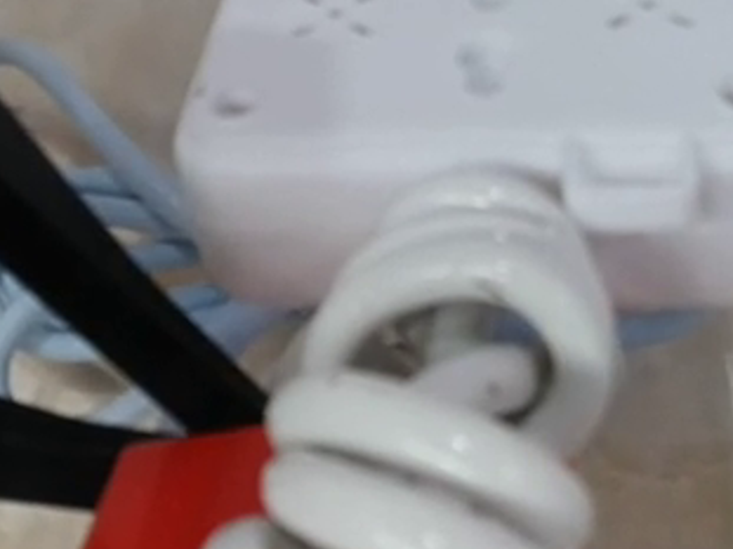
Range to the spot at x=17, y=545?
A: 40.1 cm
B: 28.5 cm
B
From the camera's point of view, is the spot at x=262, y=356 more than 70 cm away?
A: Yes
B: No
B
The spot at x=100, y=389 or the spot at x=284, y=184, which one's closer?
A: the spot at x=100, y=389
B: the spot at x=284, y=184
B
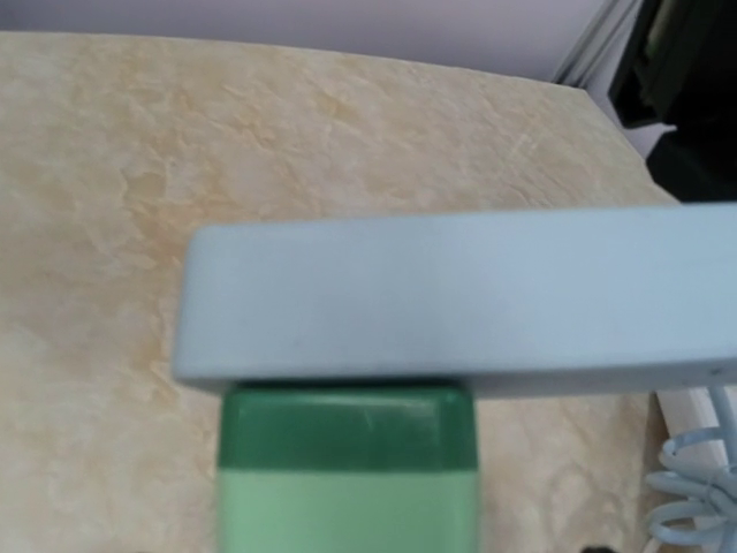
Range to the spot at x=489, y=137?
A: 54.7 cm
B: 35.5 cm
A
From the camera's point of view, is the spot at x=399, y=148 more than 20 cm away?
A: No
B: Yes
B
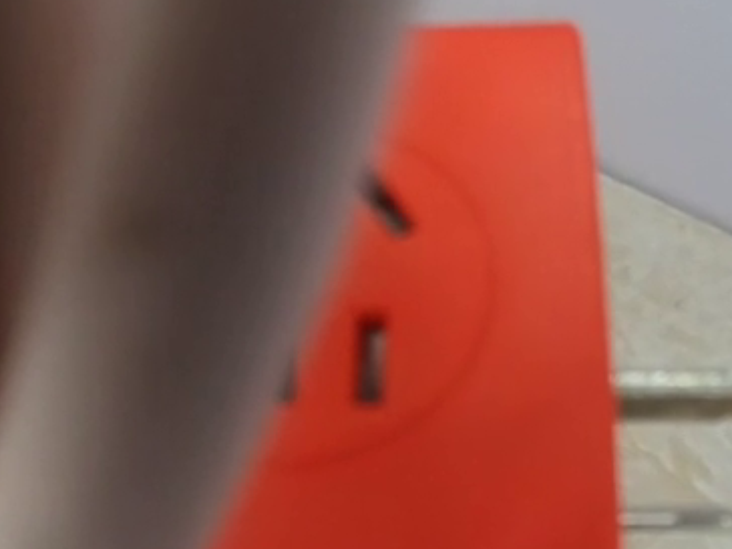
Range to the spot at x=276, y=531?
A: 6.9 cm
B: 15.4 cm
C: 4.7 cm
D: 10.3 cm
A
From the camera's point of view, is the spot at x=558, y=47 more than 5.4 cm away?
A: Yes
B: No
A
